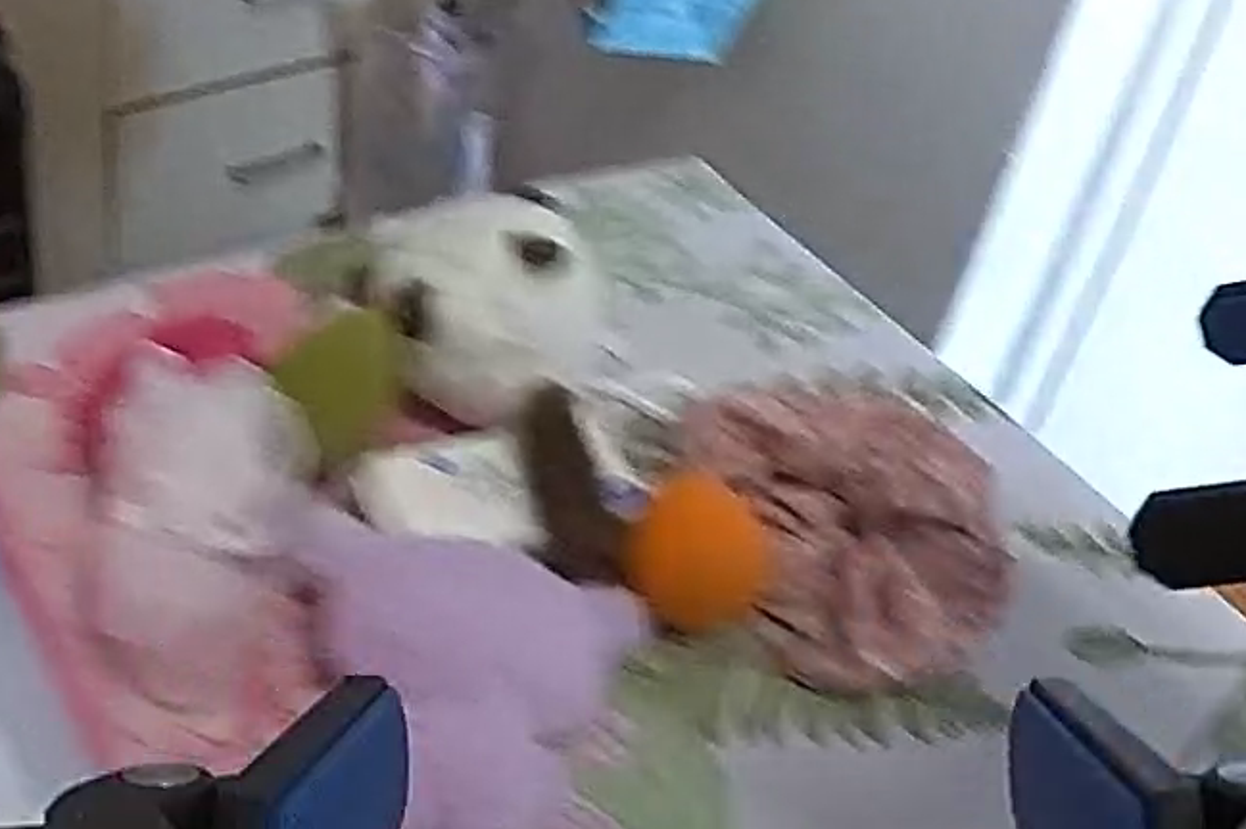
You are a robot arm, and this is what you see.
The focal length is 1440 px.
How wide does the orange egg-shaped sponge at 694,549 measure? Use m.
About 0.043 m.
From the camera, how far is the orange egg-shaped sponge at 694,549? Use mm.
About 406 mm.
